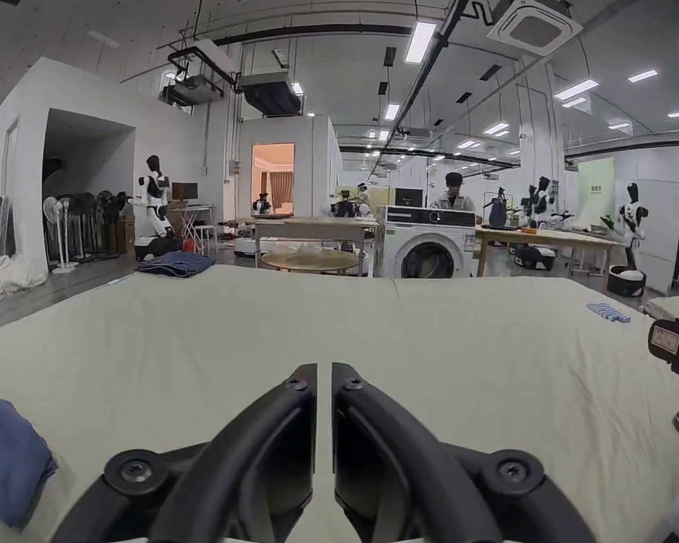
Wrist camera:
What's the 3D distance the point at [464, 329] to the point at [423, 75], in metres? Answer: 5.83
dist the point at [430, 259] to the point at [214, 336], in metres? Answer: 1.43
Work out whether the point at [423, 75] or the point at [468, 279] is the more distant one. Answer: point at [423, 75]
